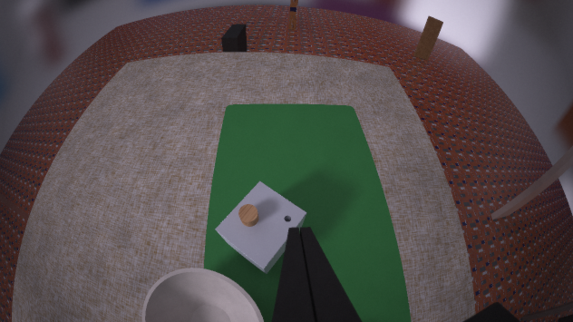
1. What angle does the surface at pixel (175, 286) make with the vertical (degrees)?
35
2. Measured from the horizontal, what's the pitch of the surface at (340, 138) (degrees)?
0
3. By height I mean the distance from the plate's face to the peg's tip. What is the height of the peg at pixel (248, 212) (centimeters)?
1.7
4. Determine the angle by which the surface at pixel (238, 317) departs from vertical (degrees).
46
